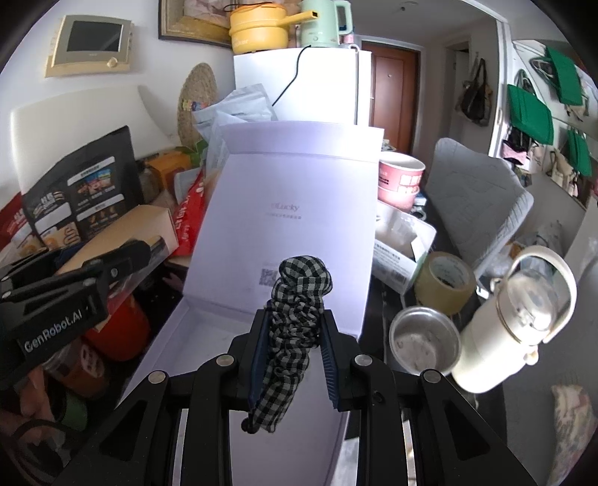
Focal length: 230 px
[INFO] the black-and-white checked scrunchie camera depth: 11 centimeters
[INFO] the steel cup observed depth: 26 centimeters
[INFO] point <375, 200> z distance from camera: 26 centimeters
